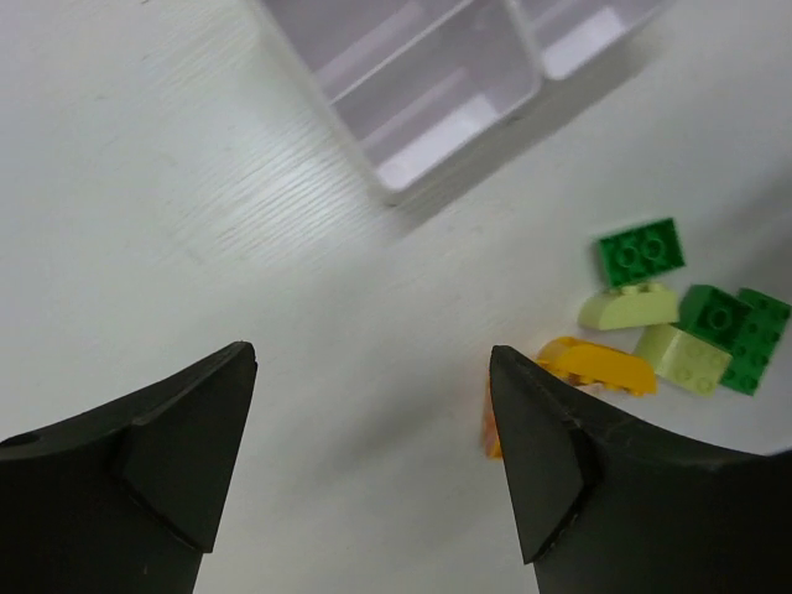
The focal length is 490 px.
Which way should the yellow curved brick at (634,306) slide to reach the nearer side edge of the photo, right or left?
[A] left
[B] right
B

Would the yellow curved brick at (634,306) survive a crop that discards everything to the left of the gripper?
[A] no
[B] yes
B

